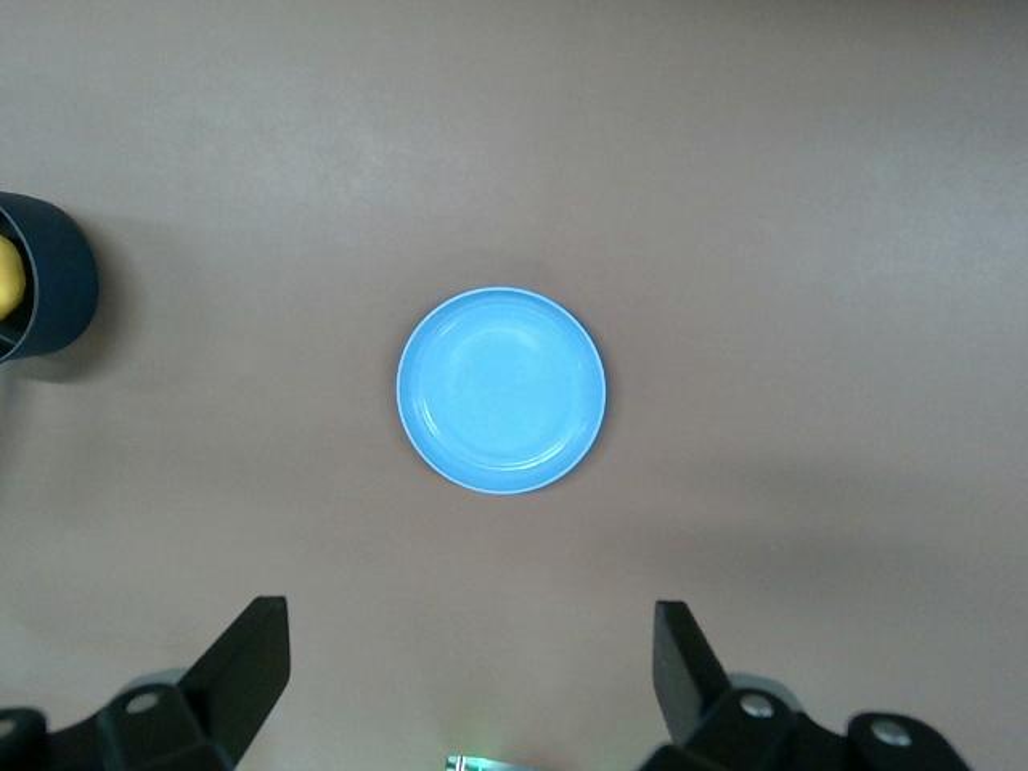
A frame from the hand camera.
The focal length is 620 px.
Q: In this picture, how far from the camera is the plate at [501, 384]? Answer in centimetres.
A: 60.5
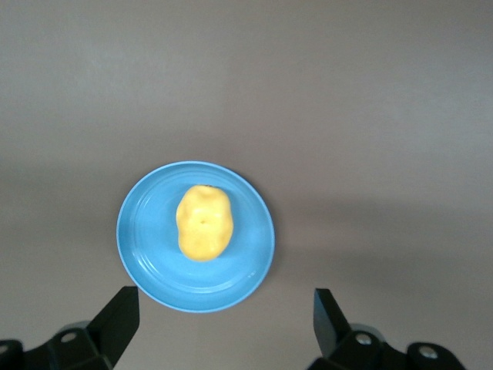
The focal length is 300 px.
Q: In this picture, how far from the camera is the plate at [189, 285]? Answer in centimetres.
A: 40.0
